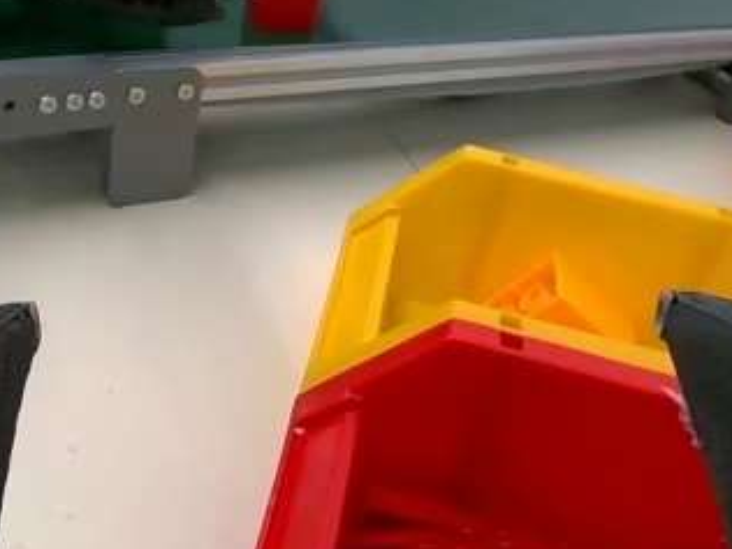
Q: depth from camera for point (434,223)
A: The camera is separated from point (434,223) by 0.368 meters.
Q: depth from camera for point (526,425)
A: The camera is separated from point (526,425) by 0.268 meters.
Q: depth from camera for point (93,394)
A: The camera is separated from point (93,394) by 0.314 meters.
Q: depth from camera for point (123,177)
A: The camera is separated from point (123,177) by 0.403 meters.
Q: depth from camera for point (513,198)
A: The camera is separated from point (513,198) by 0.362 meters.
